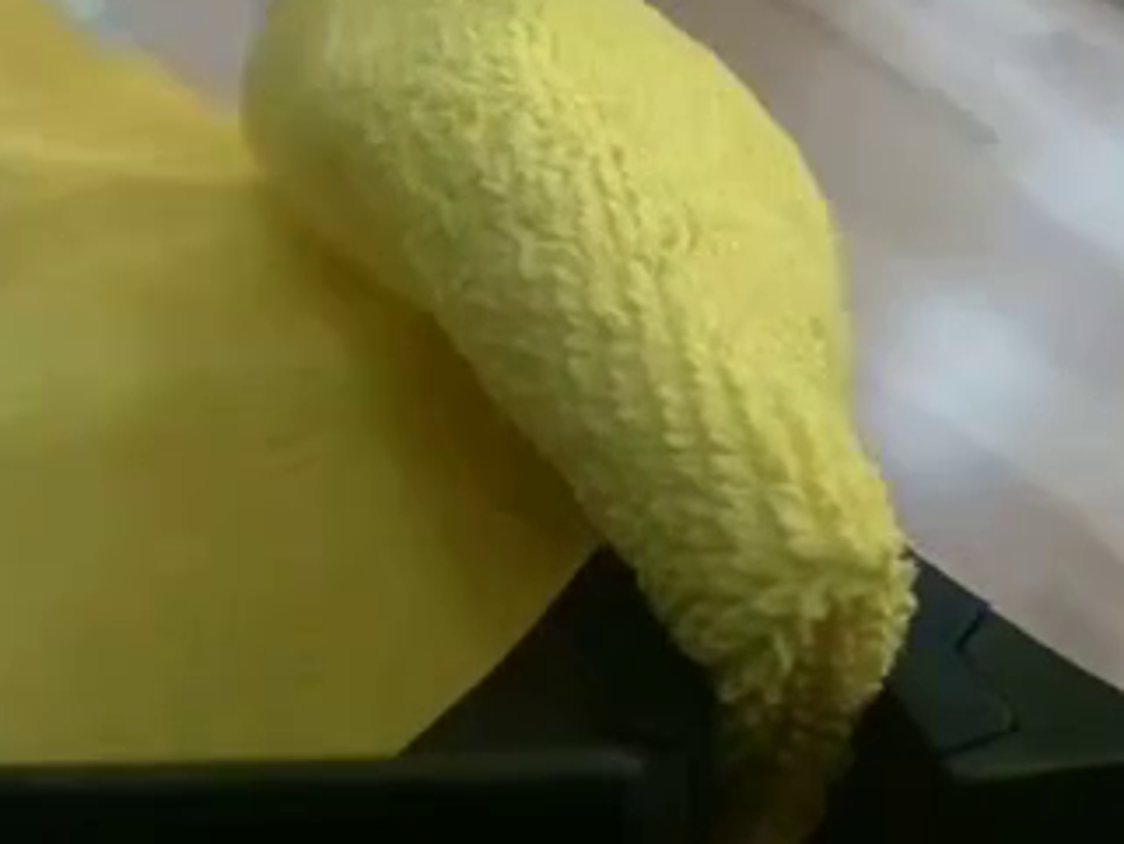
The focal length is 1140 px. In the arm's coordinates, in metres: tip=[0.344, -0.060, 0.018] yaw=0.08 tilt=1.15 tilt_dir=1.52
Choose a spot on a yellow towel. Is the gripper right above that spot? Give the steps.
Yellow towel: at (772, 614)
Spot straight below the gripper: (764, 514)
Error right in the image ≈ -0.011 m
Error up in the image ≈ -0.026 m
Image right, in the arm's axes = (cos(yaw), sin(yaw)) = (cos(0.08), sin(0.08)) = (0.997, 0.080)
Image up, in the arm's axes = (-sin(yaw), cos(yaw)) = (-0.080, 0.997)
Move = error right · image right + error up · image up = -0.011 · (0.997, 0.080) + (-0.026) · (-0.080, 0.997) = (-0.009, -0.027) m
New position = tip + move = (0.344, -0.060) + (-0.009, -0.027) = (0.335, -0.087) m
Distance to move = √((-0.009)² + (-0.027)²) = 0.028 m
Lined up (within 0.02 m)? 0.028 ≥ 0.02, so no
